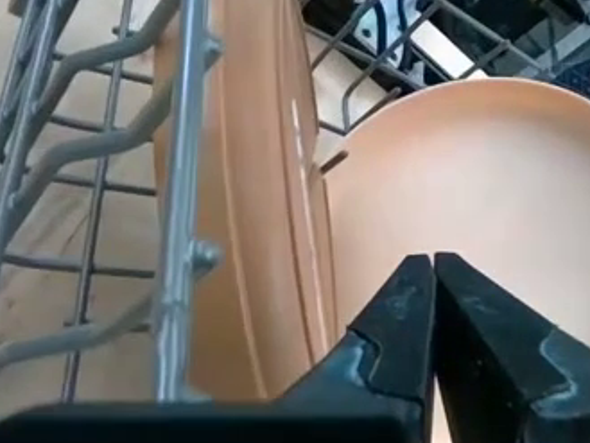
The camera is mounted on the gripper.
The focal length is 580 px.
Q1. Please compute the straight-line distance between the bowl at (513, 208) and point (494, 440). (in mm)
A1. 212 mm

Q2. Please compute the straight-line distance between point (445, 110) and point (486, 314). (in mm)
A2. 224 mm

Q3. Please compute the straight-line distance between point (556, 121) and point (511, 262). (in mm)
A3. 71 mm

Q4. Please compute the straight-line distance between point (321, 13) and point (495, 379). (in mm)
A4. 451 mm

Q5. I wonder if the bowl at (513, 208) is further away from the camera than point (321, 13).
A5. no

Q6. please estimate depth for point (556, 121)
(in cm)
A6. 26 cm

